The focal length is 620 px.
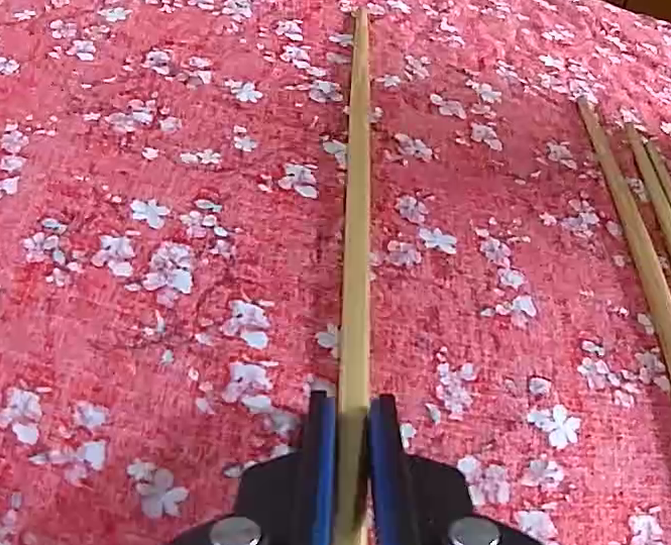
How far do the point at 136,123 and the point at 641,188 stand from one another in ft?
0.575

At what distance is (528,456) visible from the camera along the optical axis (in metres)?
0.134

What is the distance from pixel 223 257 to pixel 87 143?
5.9cm

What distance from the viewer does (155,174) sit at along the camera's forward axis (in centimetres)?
16.7

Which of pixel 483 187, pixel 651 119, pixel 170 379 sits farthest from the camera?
pixel 651 119

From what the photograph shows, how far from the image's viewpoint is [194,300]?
0.475ft

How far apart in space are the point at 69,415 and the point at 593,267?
14.8cm

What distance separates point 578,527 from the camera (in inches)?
4.89

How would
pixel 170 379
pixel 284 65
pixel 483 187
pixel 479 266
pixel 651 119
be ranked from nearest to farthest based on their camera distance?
pixel 170 379 < pixel 479 266 < pixel 483 187 < pixel 284 65 < pixel 651 119

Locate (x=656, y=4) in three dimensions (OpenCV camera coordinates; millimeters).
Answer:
(775, -649, 1257)

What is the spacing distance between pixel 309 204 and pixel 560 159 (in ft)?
0.312

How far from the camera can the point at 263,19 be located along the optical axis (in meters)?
0.226

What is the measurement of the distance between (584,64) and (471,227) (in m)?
0.136

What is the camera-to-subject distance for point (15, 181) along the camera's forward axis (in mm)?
157

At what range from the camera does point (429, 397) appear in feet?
0.458

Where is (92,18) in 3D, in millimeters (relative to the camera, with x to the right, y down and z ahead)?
(-94, -97, 211)

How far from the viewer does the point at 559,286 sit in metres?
0.168

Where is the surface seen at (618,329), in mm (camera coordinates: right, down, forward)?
(79, 16, 162)

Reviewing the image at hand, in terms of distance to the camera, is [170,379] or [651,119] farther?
[651,119]

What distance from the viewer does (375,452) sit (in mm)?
97

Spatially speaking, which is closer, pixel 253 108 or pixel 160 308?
pixel 160 308

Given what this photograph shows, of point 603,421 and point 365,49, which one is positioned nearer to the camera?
point 603,421
